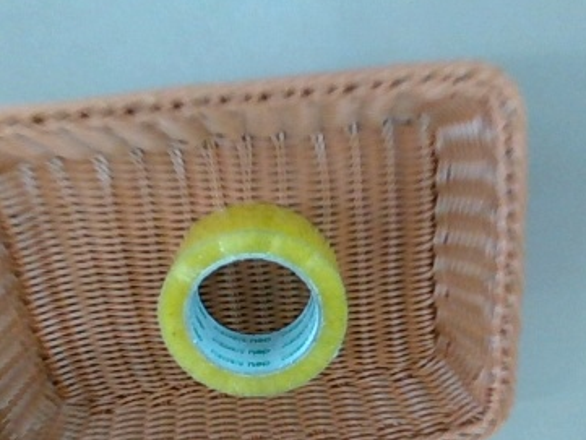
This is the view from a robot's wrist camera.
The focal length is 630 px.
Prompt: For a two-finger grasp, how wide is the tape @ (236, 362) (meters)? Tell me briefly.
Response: That'd be about 0.107 meters.

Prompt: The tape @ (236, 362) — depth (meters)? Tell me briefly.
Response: Around 0.395 meters.

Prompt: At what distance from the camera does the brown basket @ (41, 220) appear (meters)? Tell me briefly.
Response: Looks like 0.391 meters.

